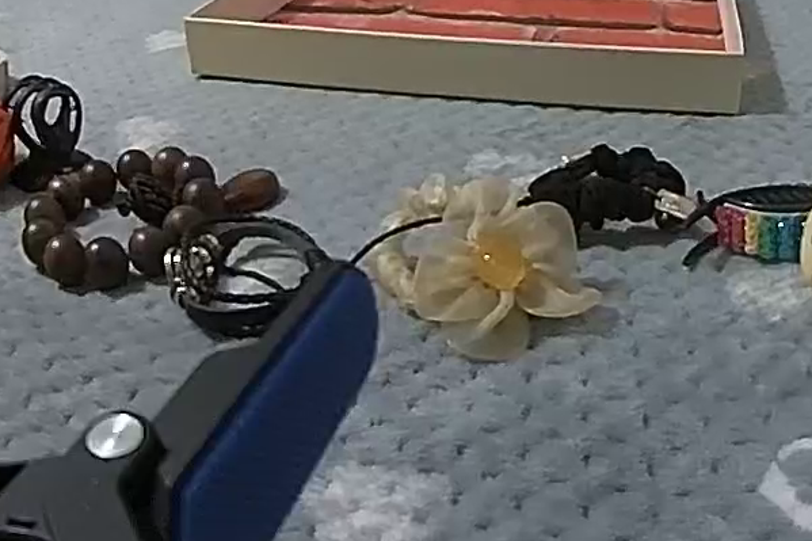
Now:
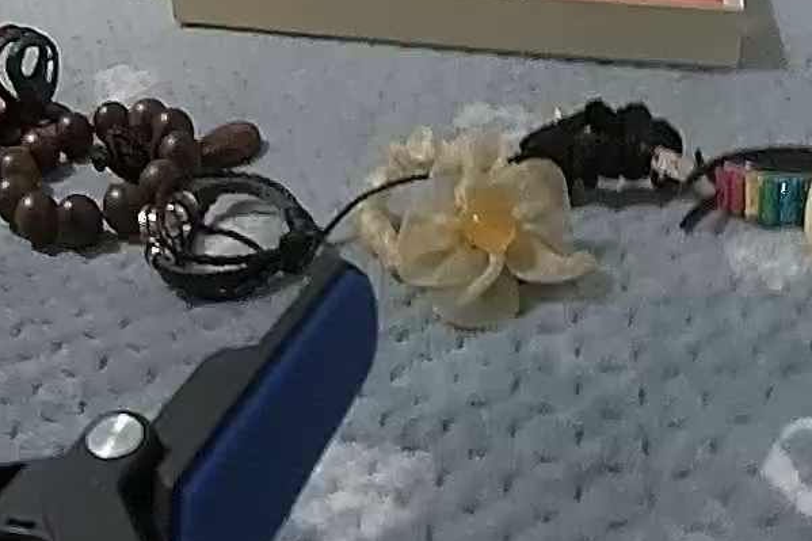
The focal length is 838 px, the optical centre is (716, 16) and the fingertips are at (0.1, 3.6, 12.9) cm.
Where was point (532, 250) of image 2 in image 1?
[541, 287]
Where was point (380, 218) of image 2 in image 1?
[396, 260]
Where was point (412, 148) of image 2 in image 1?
[426, 193]
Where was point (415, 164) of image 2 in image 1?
[429, 209]
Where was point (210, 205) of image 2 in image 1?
[232, 248]
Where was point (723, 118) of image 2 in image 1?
[726, 161]
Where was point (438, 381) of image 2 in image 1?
[453, 410]
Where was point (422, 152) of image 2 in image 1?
[435, 197]
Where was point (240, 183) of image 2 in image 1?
[261, 228]
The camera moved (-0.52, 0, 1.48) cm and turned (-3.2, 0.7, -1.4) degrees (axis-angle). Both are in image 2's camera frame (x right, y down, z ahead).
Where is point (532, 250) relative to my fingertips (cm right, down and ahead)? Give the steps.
Same point in image 1: (541, 287)
Lens distortion: too large to triangulate
Estimated depth ≈ 25.1 cm
Right of the camera ≈ -5.8 cm
Down from the camera ≈ 7.3 cm
Offset = (right, down, depth) - fingertips = (-5.8, 7.3, 25.1) - (0.1, 3.6, 12.9) = (-5.9, 3.7, 12.2) cm
Would closing now pinch that exact spot? no
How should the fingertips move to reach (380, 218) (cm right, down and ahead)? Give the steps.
Same point in image 1: (396, 260)
Lens distortion: too large to triangulate
Estimated depth ≈ 25.7 cm
Right of the camera ≈ -11.2 cm
Down from the camera ≈ 6.7 cm
Offset = (right, down, depth) - fingertips = (-11.2, 6.7, 25.7) - (0.1, 3.6, 12.9) = (-11.3, 3.1, 12.8) cm
Would closing now pinch that exact spot? no
